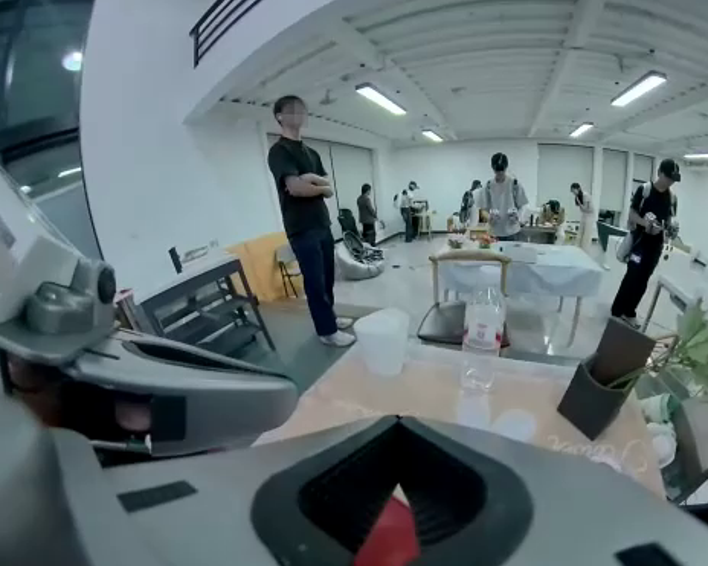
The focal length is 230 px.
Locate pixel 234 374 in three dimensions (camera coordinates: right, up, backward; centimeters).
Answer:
(-5.7, -4.1, -10.0)

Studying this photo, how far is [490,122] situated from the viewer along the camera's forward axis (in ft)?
12.197

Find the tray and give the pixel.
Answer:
[385,551]

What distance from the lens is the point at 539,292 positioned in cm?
139.7

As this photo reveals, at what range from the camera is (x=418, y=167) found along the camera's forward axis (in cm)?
520.2

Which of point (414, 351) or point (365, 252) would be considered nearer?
point (414, 351)

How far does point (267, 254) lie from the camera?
3.120 m

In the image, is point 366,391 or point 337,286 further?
point 337,286

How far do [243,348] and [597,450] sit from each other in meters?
2.220

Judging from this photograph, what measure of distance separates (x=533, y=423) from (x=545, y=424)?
2.0cm

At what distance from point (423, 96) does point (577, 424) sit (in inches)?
164.57

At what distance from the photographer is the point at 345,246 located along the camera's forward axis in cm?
394.2

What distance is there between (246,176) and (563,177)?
6302 millimetres

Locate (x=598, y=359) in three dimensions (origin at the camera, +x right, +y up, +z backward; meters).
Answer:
(0.354, -0.109, -0.209)

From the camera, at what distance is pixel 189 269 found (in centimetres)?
146.7

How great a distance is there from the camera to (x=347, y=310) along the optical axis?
2.467 meters

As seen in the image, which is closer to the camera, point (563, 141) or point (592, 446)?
point (592, 446)

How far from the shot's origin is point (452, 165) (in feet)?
15.844
